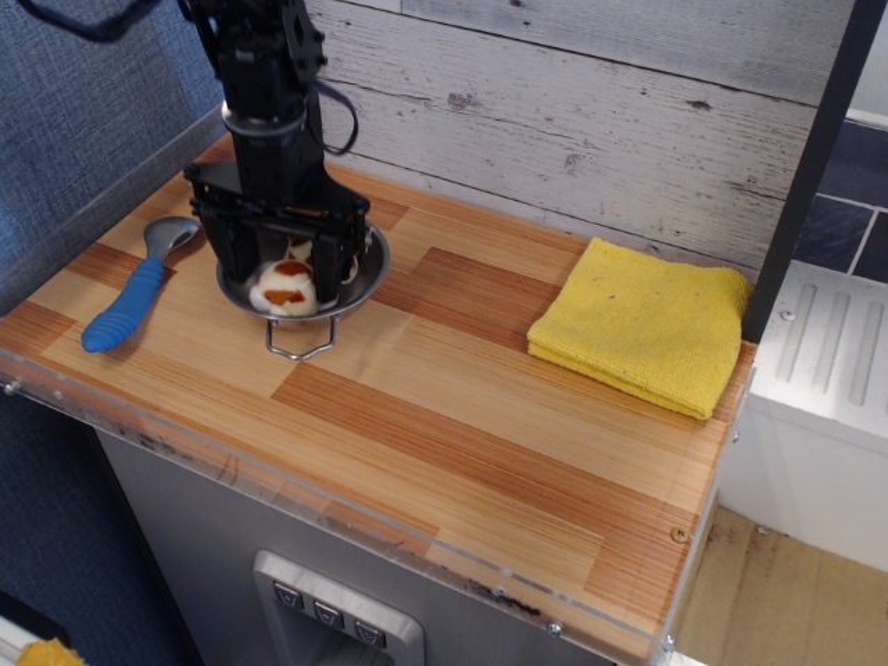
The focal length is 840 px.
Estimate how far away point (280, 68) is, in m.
0.38
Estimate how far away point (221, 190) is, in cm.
44.0
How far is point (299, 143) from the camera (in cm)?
42.2
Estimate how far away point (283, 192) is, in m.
0.42
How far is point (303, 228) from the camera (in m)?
0.45
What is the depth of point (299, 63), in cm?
38.2
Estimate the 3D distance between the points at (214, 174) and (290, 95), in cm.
7.3
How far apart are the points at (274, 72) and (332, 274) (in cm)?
11.3
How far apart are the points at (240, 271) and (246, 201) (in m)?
0.04
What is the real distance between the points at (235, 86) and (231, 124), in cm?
1.8
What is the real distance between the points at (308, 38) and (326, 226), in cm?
9.5
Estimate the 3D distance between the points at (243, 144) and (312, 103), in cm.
4.3
